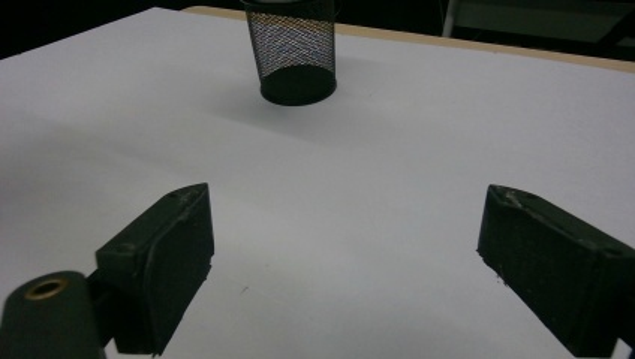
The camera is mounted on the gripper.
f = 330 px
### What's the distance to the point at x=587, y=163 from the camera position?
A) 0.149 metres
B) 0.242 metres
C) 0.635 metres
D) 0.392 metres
B

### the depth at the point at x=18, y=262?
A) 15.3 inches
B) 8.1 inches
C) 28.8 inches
B

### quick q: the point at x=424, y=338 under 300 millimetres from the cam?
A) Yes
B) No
A

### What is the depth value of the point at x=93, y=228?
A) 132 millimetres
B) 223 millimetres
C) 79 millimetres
B

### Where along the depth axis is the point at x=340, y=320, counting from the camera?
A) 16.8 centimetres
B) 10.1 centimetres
A

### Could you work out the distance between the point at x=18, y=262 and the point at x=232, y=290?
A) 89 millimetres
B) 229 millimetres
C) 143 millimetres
C

